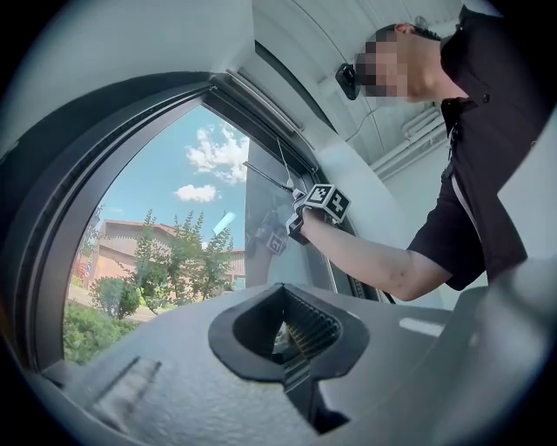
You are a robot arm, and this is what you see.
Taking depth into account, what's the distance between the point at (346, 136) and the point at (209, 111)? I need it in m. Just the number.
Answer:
1.56
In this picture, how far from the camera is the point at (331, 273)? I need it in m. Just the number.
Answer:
0.48
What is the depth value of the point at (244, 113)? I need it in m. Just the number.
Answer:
0.43
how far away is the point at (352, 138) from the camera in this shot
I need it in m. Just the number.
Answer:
1.55
